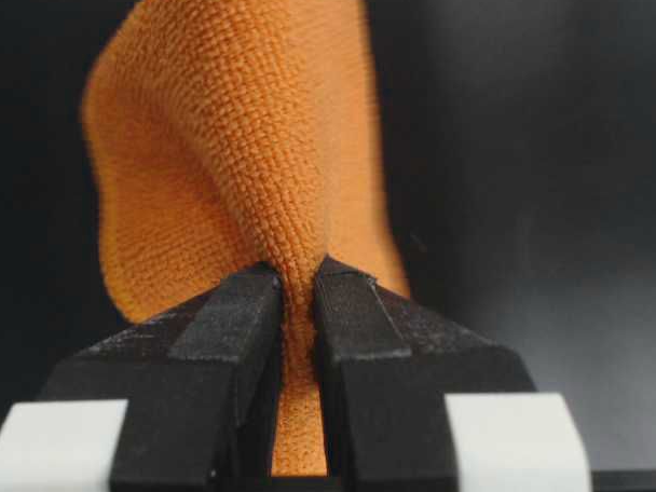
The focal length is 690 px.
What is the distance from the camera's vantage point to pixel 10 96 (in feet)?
0.744

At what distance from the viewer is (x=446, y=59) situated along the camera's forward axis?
225mm

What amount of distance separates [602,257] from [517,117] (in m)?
0.056

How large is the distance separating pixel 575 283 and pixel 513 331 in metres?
0.027

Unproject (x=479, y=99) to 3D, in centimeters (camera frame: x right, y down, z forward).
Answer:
(5.0, -4.8, 22.7)

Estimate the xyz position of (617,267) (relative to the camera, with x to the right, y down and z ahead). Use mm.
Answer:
(99, 7, 236)

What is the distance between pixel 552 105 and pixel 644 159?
0.116 ft

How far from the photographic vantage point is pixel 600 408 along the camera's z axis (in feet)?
0.818

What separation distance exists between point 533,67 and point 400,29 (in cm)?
4.5

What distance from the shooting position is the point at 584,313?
0.787ft

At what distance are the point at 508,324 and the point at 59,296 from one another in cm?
15.9

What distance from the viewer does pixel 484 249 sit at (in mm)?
238

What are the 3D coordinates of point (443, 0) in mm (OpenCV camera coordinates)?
(37, -79, 220)

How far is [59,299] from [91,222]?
0.031 metres

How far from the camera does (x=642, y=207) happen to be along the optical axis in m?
0.231

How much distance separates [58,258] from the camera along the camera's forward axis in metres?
0.239

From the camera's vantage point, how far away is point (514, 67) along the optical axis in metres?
0.224

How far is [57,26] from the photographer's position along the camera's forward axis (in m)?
0.220
